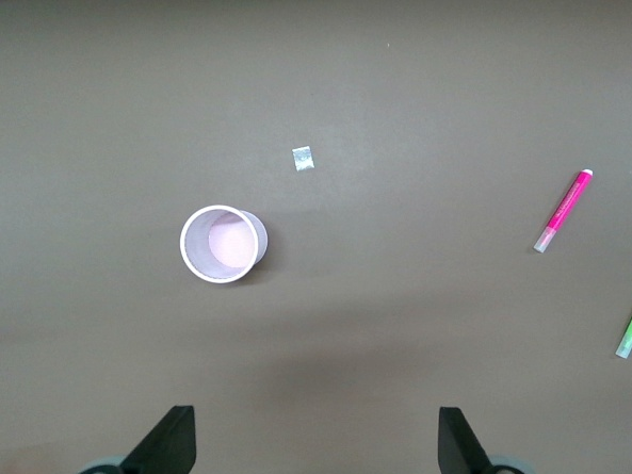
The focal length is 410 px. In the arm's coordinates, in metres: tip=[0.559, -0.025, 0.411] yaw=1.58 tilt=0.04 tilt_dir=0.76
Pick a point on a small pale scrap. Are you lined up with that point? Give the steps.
Small pale scrap: at (302, 154)
Spot straight below the gripper: (329, 270)
Error right in the picture ≈ -0.033 m
Error up in the picture ≈ 0.156 m
Picture right, in the arm's axes = (cos(yaw), sin(yaw)) = (cos(1.58), sin(1.58)) = (-0.009, 1.000)
Picture up, in the arm's axes = (-sin(yaw), cos(yaw)) = (-1.000, -0.009)
Move = error right × picture right + error up × picture up = -0.033 × (-0.009, 1.000) + 0.156 × (-1.000, -0.009) = (-0.156, -0.034) m
Target = tip + move = (0.559, -0.025) + (-0.156, -0.034) = (0.403, -0.059) m
Distance to move = √((-0.156)² + (-0.034)²) = 0.160 m
Lined up (within 0.02 m)? 0.160 ≥ 0.02, so no
